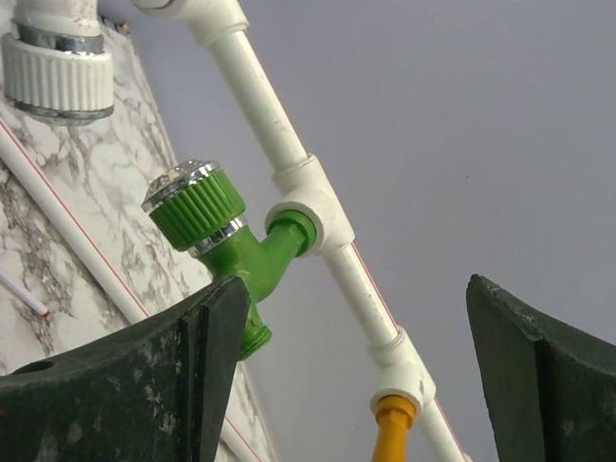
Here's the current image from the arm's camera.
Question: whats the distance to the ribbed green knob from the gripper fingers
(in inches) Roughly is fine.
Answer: 3 inches

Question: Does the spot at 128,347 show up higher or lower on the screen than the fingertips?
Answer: Lower

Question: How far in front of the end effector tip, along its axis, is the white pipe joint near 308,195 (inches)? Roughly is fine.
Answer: 4 inches

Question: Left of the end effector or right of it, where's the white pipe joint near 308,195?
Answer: Left

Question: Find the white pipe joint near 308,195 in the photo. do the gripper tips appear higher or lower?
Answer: Lower

